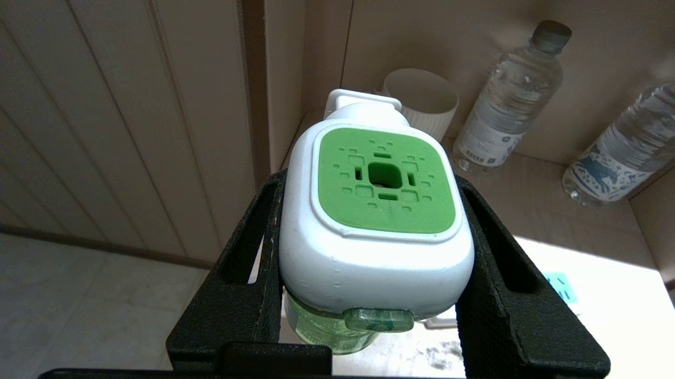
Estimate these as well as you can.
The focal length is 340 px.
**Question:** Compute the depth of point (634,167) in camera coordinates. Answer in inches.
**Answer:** 15.8 inches

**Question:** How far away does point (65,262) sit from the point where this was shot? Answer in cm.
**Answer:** 107.3 centimeters

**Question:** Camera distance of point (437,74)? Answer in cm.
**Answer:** 45.4 centimeters

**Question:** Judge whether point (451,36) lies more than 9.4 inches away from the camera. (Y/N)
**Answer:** Y

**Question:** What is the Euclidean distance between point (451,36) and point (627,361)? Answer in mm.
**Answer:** 405 millimeters

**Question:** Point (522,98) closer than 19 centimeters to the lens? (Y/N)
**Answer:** N

